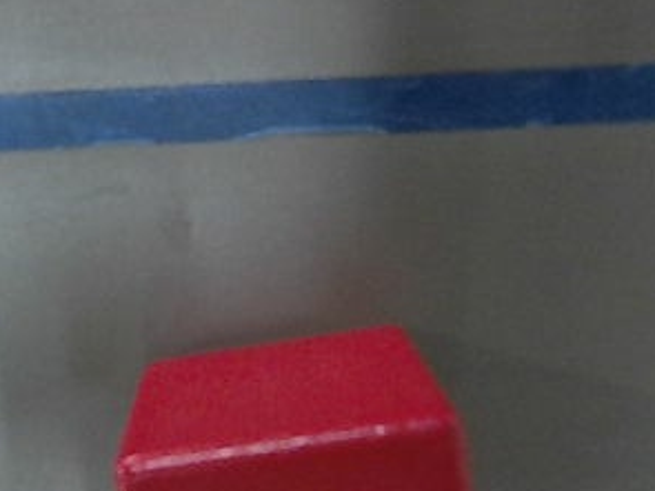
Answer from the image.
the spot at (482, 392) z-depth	19.3 cm.
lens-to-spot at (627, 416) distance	19.6 cm.
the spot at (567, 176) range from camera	18.7 cm.
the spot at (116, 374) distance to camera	18.7 cm.
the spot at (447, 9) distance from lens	18.1 cm.
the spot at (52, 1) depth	17.5 cm.
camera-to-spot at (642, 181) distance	18.9 cm.
